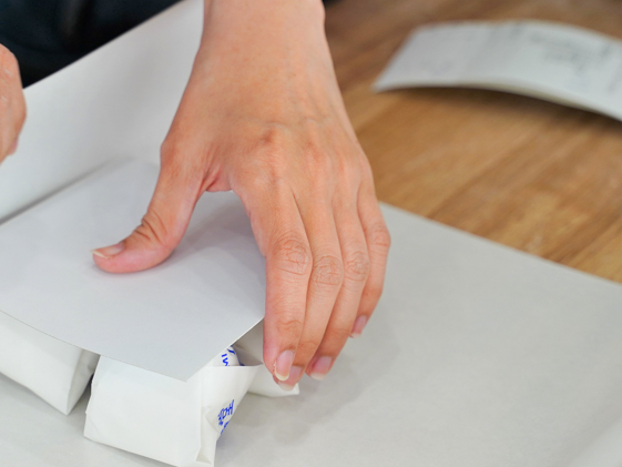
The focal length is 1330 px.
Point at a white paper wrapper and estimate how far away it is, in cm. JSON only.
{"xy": [164, 409], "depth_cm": 51.8}
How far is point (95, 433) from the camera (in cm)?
53.3
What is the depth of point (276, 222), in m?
0.55
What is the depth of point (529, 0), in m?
0.85
